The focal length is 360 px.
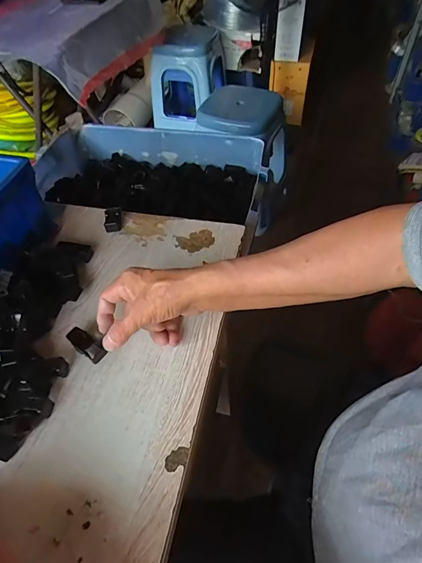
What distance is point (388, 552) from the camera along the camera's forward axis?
277 millimetres

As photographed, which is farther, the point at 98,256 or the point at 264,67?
the point at 264,67

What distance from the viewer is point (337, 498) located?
0.352 metres

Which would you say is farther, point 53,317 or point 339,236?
point 53,317

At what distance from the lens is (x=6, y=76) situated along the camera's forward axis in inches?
56.57

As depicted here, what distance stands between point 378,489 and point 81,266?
1.451 ft

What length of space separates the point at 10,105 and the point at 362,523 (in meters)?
1.879

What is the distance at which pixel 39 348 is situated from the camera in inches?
17.63

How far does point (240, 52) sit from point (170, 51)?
414mm

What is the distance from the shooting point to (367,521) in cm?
30.6

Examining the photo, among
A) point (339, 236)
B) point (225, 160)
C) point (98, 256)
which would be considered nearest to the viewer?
point (339, 236)

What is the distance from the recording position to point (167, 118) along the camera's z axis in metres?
1.817

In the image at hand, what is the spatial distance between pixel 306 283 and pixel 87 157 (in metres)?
0.769

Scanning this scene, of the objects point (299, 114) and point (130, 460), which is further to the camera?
point (299, 114)

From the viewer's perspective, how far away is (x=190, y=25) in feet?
5.648

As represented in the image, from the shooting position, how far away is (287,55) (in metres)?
1.756

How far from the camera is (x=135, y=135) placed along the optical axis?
865mm

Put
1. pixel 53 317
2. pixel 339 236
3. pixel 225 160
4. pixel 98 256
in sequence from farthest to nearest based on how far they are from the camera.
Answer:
pixel 225 160 → pixel 98 256 → pixel 53 317 → pixel 339 236

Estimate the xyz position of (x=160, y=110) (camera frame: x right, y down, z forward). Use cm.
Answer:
(-25.2, -86.0, 180.5)

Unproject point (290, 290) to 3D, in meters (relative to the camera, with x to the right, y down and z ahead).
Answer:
(0.083, 0.010, 0.377)

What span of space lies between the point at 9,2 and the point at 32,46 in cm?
41.1

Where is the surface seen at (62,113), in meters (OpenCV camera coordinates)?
(-0.734, -0.830, 1.774)

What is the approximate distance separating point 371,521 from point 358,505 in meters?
0.019
